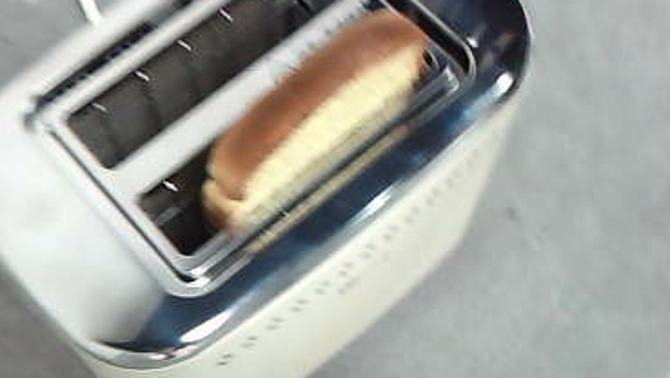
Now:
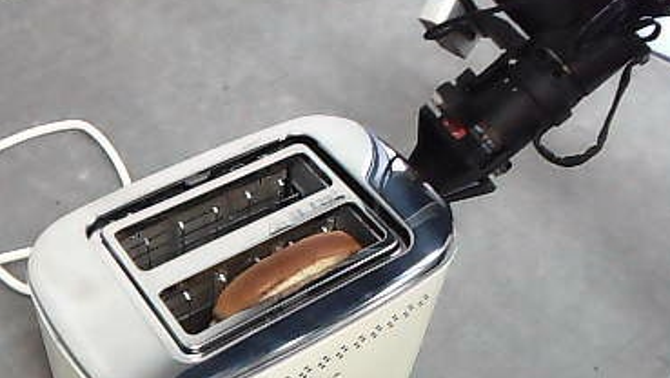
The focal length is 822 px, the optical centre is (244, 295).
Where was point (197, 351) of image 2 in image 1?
[200, 277]
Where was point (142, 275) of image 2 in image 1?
[110, 176]
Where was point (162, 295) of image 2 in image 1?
[141, 203]
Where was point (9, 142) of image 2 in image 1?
out of view
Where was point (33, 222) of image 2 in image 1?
out of view
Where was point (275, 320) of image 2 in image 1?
[298, 216]
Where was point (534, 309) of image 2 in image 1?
[619, 95]
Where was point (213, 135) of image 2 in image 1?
out of view
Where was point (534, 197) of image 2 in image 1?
out of view
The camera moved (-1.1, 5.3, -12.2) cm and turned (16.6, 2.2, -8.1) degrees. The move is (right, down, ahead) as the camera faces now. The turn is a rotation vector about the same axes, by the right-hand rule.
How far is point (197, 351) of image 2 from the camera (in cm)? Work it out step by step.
Match in image 1: (200, 277)
Lens distortion: small
With the camera's turn undone = (200, 277) rotated by (-16.6, -2.2, 8.1) degrees = (152, 511)
Shift in y = 511 - 351 = 160 px
Pixels from centre = 511 - 295 = 216 px
Depth = (focal length * move down - pixels from centre * move ahead) / shift = (822 * 5.3 - 216 * (-12.2)) / 160 = (4356.6 - (-2635.2)) / 160 = 6991.8 / 160 = 43.7 cm
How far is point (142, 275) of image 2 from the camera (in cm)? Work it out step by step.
Match in image 1: (110, 176)
Lens distortion: small
With the camera's turn undone = (110, 176) rotated by (-16.6, -2.2, 8.1) degrees = (79, 395)
Shift in y = 395 - 275 = 120 px
Pixels from centre = 395 - 295 = 100 px
Depth = (focal length * move down - pixels from centre * move ahead) / shift = (822 * 5.3 - 100 * (-12.2)) / 120 = (4356.6 - (-1220)) / 120 = 5576.6 / 120 = 46.5 cm
